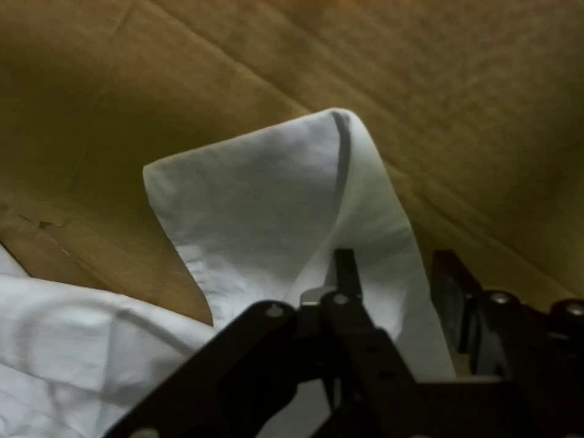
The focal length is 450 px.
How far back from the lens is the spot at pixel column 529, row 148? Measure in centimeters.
Roughly 16.3cm
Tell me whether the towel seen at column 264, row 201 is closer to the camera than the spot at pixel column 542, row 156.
No
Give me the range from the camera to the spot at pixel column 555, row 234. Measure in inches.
Roughly 7.1in
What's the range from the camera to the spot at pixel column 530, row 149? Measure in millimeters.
Roughly 164mm
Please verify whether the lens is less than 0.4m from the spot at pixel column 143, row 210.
Yes
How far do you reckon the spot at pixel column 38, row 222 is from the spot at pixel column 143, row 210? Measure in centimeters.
Roughly 7.5cm
